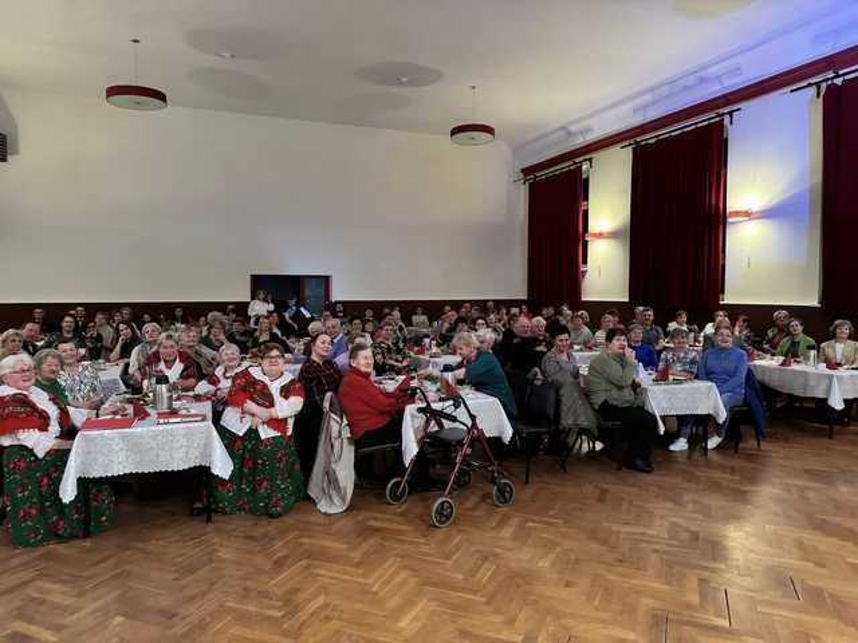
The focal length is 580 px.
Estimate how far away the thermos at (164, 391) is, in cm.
392.2
